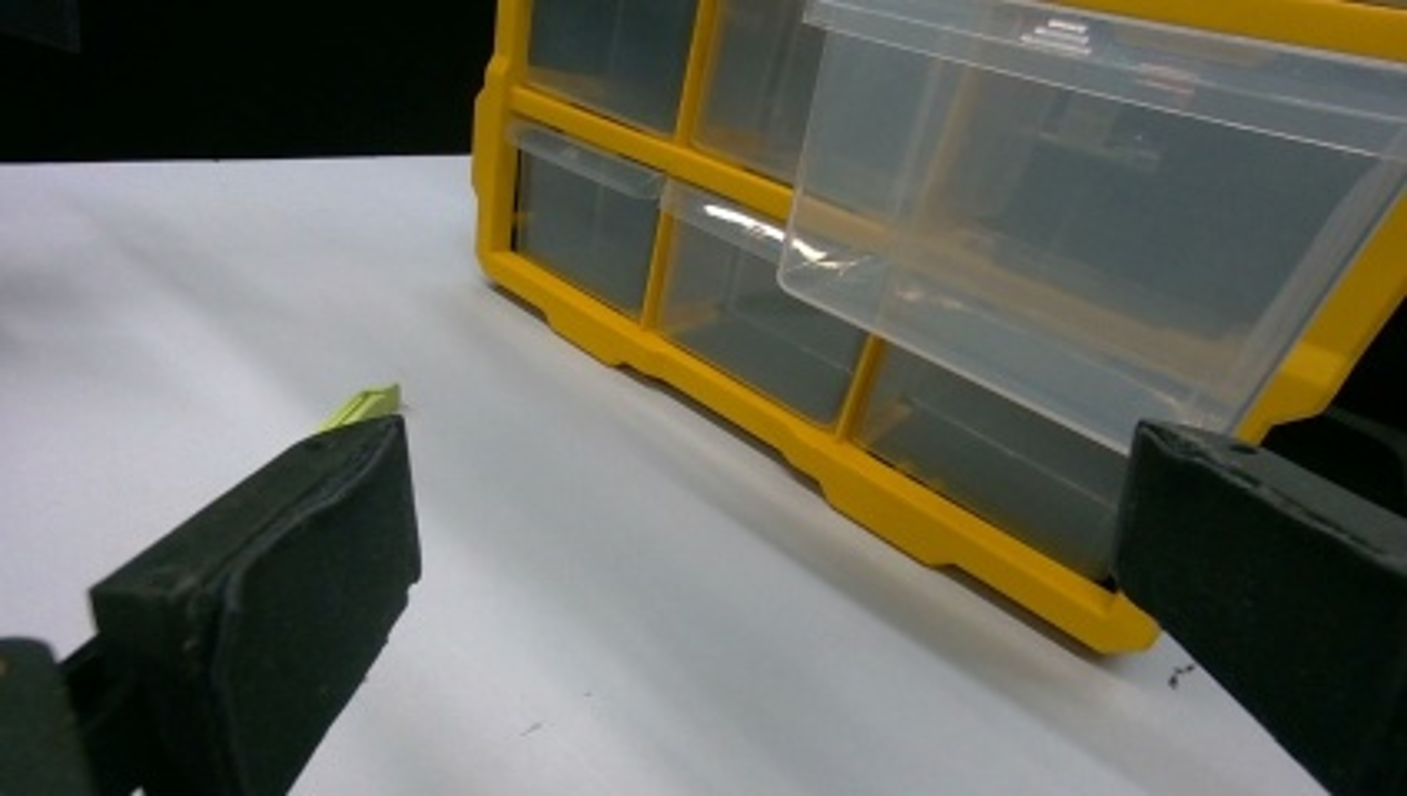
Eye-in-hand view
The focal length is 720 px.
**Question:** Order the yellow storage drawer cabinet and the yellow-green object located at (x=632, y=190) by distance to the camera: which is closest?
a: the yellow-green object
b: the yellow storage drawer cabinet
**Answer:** b

